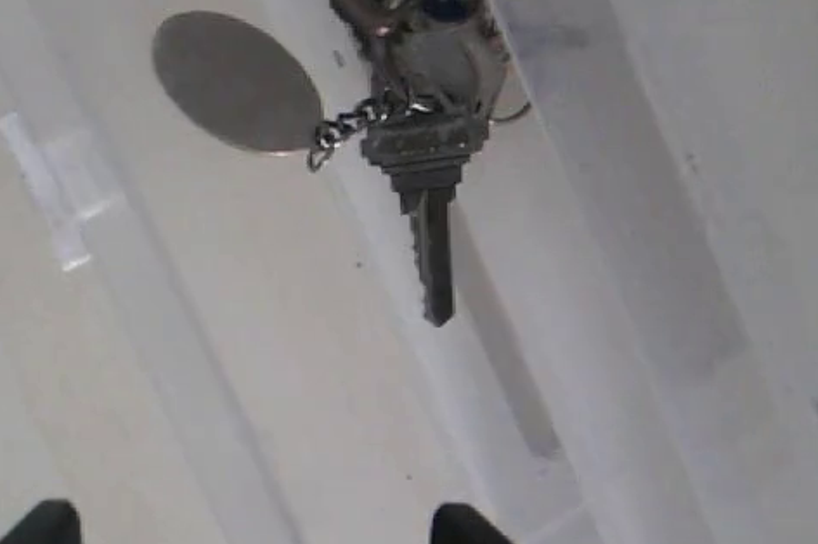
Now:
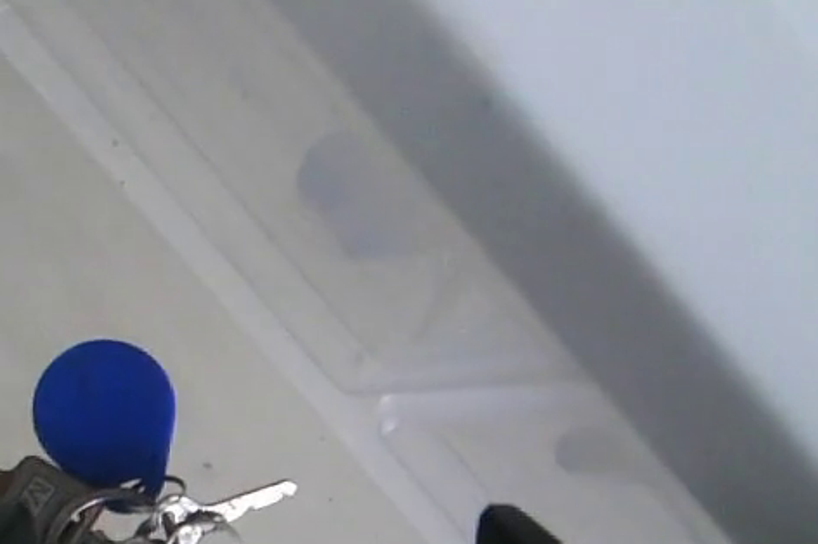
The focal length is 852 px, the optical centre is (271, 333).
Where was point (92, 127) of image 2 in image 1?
out of view
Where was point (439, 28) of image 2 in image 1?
out of view
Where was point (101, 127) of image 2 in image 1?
out of view
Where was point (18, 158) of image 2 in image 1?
out of view
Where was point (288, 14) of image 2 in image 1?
out of view
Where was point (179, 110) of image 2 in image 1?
out of view
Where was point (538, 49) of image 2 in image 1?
out of view
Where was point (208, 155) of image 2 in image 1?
out of view
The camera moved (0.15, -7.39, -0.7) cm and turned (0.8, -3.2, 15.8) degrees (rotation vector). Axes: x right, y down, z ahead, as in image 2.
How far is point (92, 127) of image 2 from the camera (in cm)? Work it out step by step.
In image 1: out of view, so can't triangulate
Depth ≈ 27.6 cm
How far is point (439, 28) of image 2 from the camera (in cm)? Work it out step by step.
In image 1: out of view, so can't triangulate
Depth ≈ 29.7 cm
